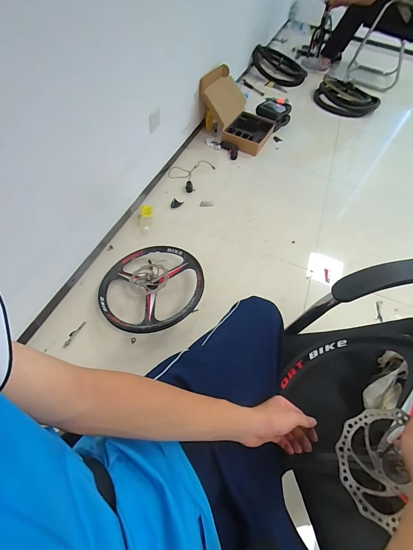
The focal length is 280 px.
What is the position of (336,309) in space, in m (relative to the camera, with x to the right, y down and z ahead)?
(0.637, 0.168, 1.374)

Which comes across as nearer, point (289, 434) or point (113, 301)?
point (289, 434)

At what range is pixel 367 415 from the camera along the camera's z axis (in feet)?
1.429

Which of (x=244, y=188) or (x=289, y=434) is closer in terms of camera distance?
(x=289, y=434)

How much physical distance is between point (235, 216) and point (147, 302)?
72.2 centimetres

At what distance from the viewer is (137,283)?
110.9 centimetres

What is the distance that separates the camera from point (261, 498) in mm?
415

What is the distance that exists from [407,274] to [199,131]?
6.266 ft

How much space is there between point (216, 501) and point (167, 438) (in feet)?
0.358

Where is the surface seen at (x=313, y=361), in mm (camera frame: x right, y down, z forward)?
(209, 170, 545)

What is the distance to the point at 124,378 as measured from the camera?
0.356 m

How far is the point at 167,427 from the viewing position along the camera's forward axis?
0.363 m

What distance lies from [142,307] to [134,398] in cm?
86.8

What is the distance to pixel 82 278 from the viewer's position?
1.185m

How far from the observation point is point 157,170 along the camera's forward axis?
1598mm

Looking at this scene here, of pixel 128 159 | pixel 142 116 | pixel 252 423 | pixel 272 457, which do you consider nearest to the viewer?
pixel 252 423

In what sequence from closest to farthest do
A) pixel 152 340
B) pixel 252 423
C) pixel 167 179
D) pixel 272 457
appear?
pixel 252 423 → pixel 272 457 → pixel 152 340 → pixel 167 179

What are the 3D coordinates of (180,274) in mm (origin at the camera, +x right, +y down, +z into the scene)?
(-114, -3, 1229)

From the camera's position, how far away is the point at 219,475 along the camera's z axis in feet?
1.300

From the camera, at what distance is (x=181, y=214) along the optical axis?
4.751ft

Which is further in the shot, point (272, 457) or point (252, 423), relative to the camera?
point (272, 457)

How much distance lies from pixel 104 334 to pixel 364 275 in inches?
35.15
